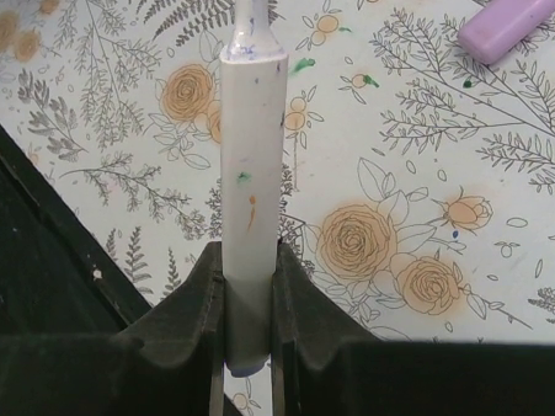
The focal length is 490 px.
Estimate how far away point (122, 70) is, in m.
0.343
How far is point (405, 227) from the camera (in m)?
0.238
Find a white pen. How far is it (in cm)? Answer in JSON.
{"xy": [254, 63], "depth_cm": 9.0}
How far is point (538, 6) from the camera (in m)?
0.217
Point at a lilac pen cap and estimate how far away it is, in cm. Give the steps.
Position in the image: (524, 3)
Edge pixels: (491, 2), (522, 39)
Apparent span = sqrt((522 - 491)**2 + (39 - 2)**2) = 48 px
Physical span ~ 2.3 cm
Depth = focal length * physical span / apparent span = 490 * 2.3 / 48 = 23.5 cm
